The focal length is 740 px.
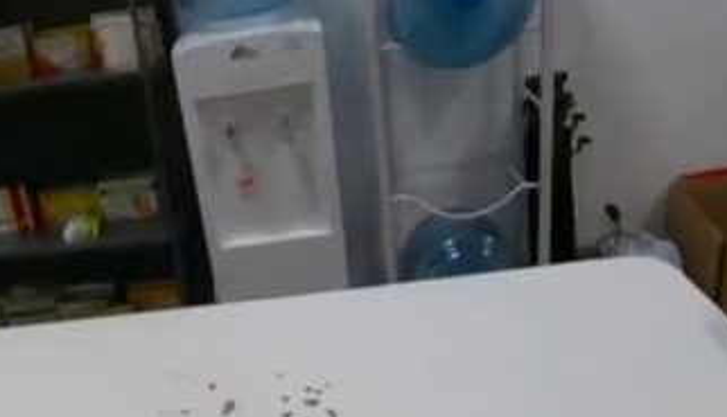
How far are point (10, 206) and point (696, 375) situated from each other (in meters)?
1.713

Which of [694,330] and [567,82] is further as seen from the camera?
[567,82]

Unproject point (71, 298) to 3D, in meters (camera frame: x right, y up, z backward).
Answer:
(-0.791, -0.241, -1.899)

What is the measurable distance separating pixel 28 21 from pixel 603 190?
4.962 feet

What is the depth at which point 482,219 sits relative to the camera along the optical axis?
181.0 centimetres

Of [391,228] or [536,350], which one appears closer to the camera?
[536,350]

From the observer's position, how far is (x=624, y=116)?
1962mm

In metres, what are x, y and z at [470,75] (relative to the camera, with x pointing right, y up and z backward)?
(0.249, 0.317, -1.899)

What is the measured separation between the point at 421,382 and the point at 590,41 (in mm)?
1563

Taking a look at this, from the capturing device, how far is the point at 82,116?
1.829m

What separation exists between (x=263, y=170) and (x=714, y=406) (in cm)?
120.8

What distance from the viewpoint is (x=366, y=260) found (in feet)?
6.659

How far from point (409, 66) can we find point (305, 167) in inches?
17.86

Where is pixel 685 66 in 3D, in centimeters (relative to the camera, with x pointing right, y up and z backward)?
(74.7, 32.7, -193.3)

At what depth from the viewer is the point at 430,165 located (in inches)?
77.24

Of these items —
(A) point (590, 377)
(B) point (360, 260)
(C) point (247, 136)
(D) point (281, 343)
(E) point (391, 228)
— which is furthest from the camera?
(B) point (360, 260)

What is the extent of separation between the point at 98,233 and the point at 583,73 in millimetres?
1221

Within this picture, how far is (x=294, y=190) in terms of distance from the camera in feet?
5.218

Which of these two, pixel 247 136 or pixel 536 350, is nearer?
pixel 536 350

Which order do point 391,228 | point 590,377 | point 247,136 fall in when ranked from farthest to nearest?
point 391,228
point 247,136
point 590,377

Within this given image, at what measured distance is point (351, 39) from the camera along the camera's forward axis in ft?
6.019

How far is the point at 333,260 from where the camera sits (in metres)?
1.640

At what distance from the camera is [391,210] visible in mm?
1781
